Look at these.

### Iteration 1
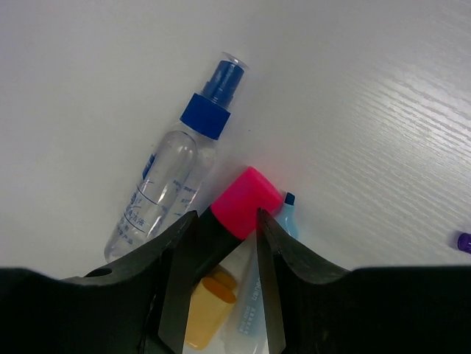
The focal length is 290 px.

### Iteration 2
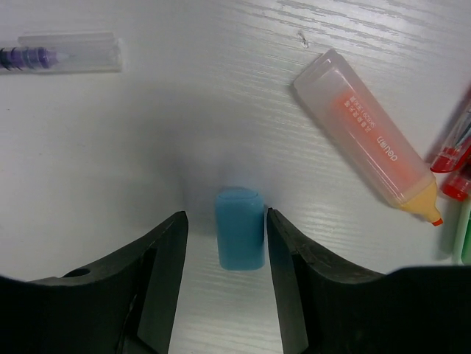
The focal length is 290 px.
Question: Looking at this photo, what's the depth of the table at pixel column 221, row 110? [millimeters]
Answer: 139 mm

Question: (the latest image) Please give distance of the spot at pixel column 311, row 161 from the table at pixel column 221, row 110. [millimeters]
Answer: 51 mm

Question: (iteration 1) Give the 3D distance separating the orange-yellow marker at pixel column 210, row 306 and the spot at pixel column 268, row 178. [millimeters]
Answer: 80 mm

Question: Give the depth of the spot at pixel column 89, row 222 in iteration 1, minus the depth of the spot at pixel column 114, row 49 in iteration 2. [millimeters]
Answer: 67 mm

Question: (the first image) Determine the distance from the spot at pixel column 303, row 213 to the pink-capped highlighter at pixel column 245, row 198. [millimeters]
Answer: 35 mm

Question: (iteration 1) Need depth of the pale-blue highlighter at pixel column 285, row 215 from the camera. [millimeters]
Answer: 158 mm

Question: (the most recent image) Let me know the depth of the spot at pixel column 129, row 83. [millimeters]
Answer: 135 mm

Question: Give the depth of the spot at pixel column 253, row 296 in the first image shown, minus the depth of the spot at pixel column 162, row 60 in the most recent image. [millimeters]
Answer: 41 mm

